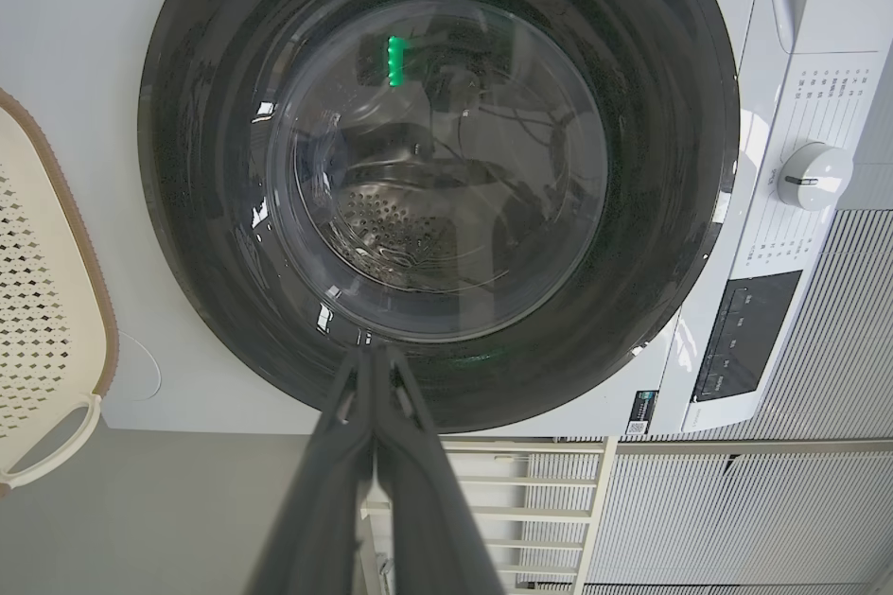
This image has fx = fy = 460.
object width the dial: 0.049 meters
distance from camera to the door: 0.364 meters
the door ↔ the dial distance: 0.455 meters
